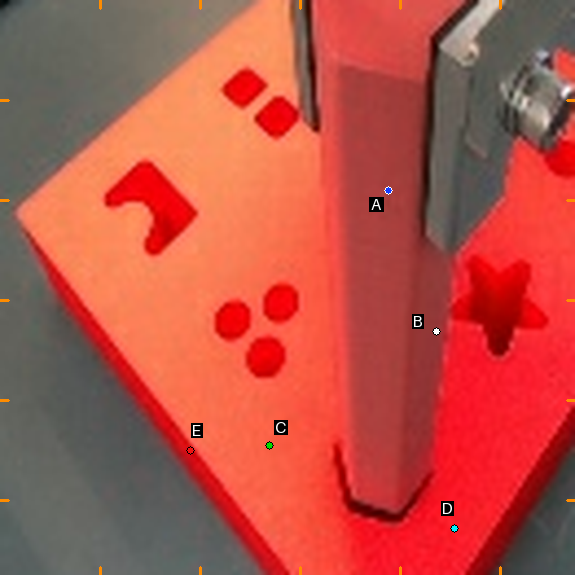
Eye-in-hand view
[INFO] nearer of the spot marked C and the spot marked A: spot marked A
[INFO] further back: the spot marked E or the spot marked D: spot marked E
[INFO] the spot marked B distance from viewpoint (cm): 17.9
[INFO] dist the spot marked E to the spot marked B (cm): 12.0
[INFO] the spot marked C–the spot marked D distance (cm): 6.9
